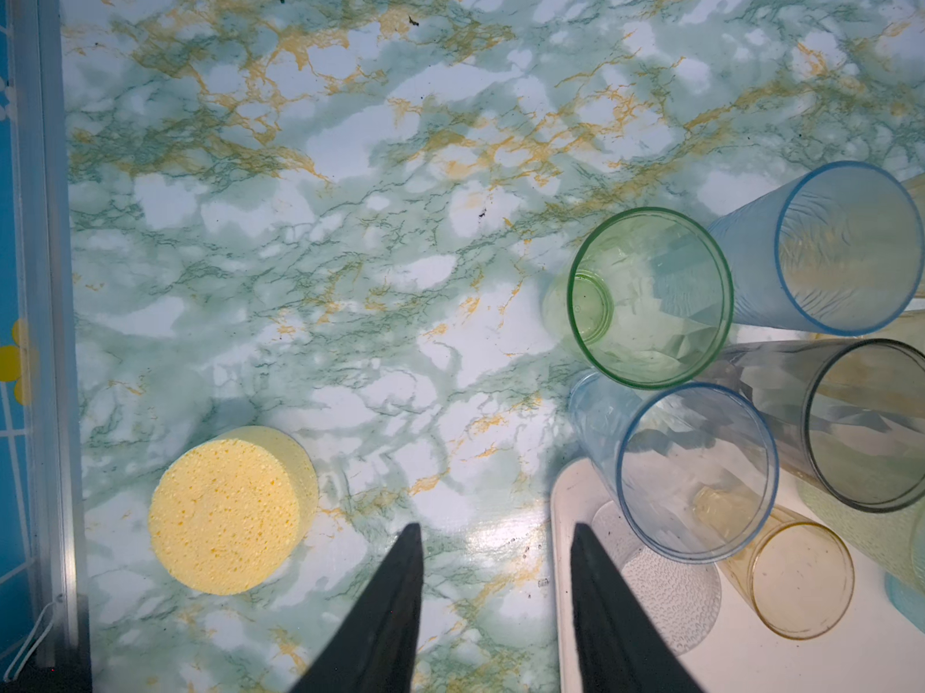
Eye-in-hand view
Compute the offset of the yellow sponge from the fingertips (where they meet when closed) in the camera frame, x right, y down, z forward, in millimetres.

-187, 73, 180

